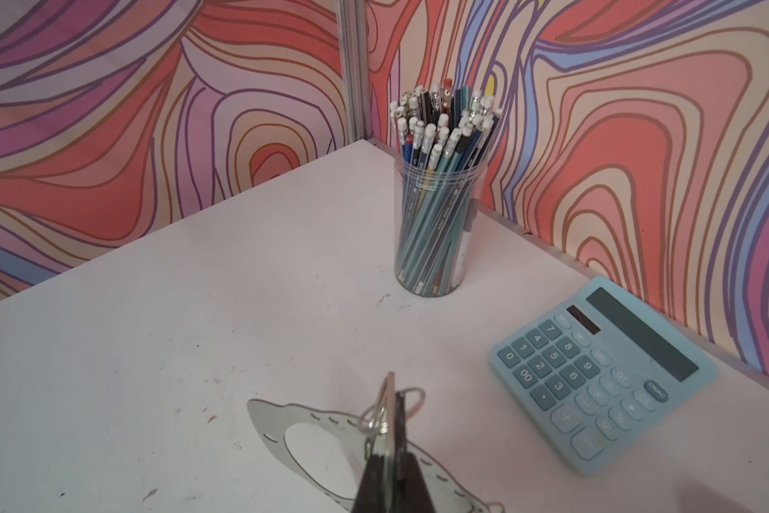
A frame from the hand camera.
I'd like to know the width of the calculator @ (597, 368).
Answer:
15.6 cm
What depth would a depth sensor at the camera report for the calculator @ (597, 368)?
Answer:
29.0 cm
